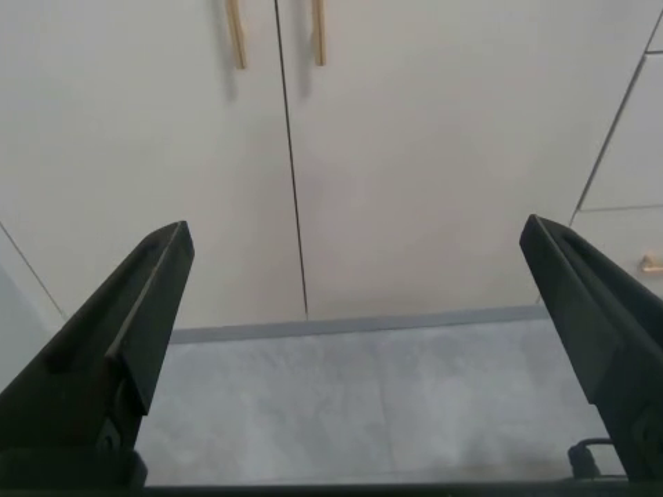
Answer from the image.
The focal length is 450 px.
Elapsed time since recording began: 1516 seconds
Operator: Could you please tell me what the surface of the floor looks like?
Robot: The floor is gray with a softly mottled, cloudy look.
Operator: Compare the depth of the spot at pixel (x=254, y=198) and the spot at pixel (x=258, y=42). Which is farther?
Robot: spot at pixel (x=254, y=198)
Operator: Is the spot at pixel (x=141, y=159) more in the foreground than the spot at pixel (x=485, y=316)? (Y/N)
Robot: Y
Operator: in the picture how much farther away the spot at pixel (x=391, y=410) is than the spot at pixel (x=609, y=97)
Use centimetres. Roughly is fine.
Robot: 22
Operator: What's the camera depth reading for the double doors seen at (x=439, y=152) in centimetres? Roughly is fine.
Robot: 56
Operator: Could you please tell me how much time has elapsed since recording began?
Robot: 1516 seconds have elapsed since recording began.
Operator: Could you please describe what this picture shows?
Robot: The picture shows white cabinet doors with slim light-brown or gold-toned handles above a gray floor, seen between the two dark jaws of a gripper.
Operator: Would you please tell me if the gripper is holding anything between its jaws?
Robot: No, it isn't.
